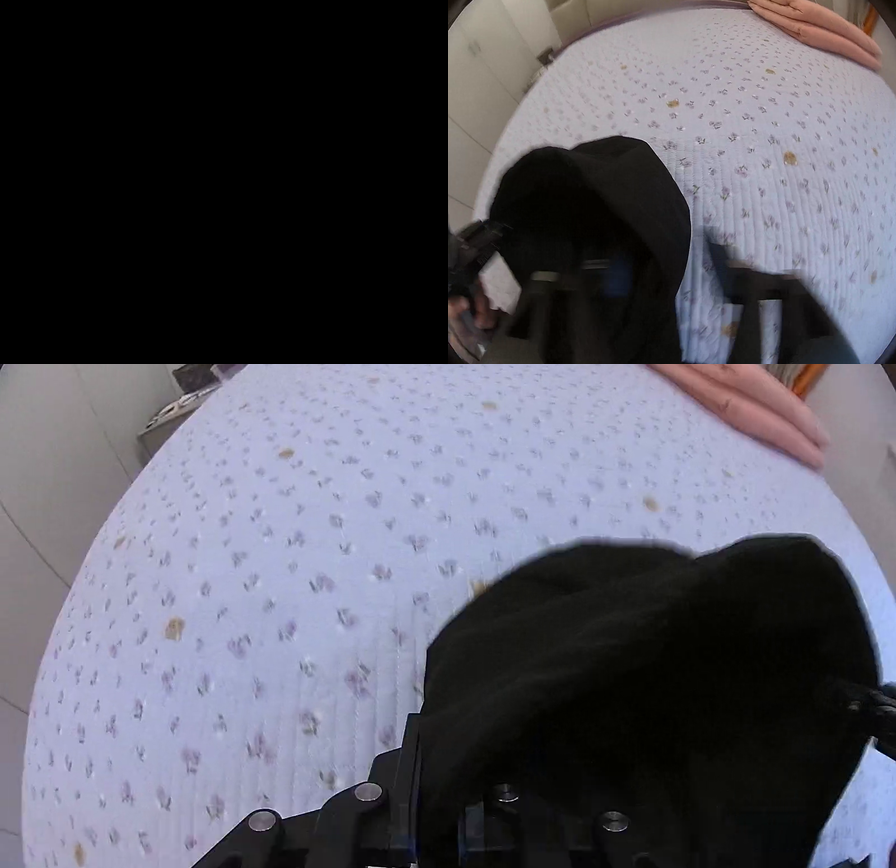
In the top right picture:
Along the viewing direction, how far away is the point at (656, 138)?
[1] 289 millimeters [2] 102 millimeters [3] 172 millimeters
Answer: 1
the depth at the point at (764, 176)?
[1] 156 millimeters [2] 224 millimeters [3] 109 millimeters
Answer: 2
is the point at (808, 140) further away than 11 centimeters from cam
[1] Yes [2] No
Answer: 1
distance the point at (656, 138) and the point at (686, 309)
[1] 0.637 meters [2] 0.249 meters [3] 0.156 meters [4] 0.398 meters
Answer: 2
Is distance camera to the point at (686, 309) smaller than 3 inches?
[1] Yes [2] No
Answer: 2
